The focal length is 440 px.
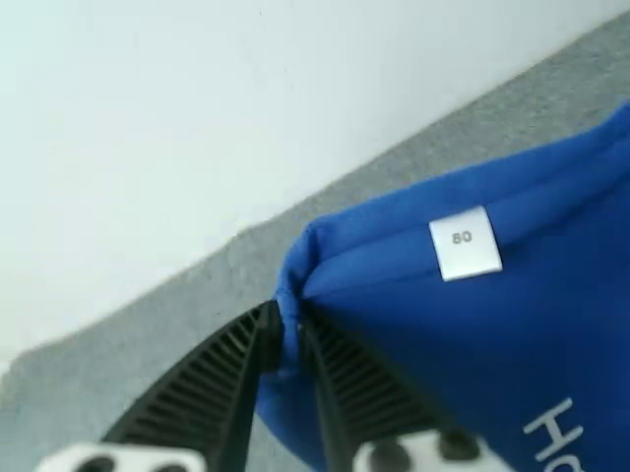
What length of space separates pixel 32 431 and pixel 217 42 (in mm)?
453

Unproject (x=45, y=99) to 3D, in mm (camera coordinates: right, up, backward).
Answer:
(-226, 116, -377)

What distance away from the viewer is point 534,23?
0.444 m

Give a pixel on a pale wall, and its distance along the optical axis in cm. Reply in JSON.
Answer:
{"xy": [198, 118], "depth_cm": 42.5}

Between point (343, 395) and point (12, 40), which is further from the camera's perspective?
point (12, 40)

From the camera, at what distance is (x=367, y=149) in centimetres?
48.9

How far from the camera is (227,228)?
0.525m

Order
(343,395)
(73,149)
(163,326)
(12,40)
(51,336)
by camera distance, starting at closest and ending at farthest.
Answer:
1. (343,395)
2. (12,40)
3. (73,149)
4. (163,326)
5. (51,336)

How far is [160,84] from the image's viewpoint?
1.299 ft

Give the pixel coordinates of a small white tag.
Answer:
[465,243]

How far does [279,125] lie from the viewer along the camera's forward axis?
1.486 ft

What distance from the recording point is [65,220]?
45.1cm

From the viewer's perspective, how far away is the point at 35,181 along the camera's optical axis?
416 mm

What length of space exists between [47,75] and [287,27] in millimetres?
206

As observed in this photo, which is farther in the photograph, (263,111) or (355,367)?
(263,111)

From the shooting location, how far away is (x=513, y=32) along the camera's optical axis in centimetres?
44.7

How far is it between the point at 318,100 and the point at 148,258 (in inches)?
10.35

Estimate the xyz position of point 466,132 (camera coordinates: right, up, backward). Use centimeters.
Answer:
(15.5, 10.6, -45.2)

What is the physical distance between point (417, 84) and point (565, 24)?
0.157 metres
